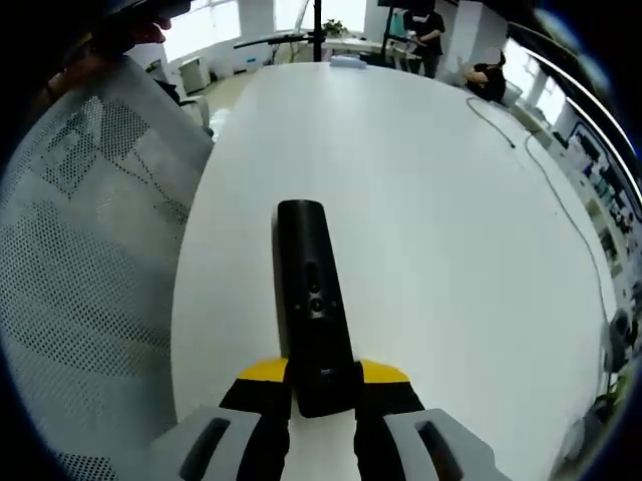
Taking depth into account, what's the distance between the white table near (450,220) and the point at (206,178), in centimeters? Don't use digits. Answer: twenty-five centimetres
Estimate the camera's range to the white table near (450,220). (Unit: centimeters) Don't use digits. Answer: seventeen centimetres
camera to the long black remote control near (312,300) distance pls
(Unit: centimeters) Don't use digits. Answer: twelve centimetres
Give me the range from the camera to the point at (401,375). (Unit: centimeters) Don't use digits. Answer: eight centimetres
How far is the point at (283,204) from the long black remote control near (312,300), in centimeters? Don't use digits. Answer: seven centimetres
How much distance lies between the point at (272,111) and the point at (276,165), point to point, in centimeters? Don't use digits. Answer: fifteen centimetres
Which has the lower depth value, the point at (276,165) or the point at (272,111)? Answer: the point at (276,165)
the depth at the point at (283,204), in centimeters? Don't use digits. Answer: fifteen centimetres
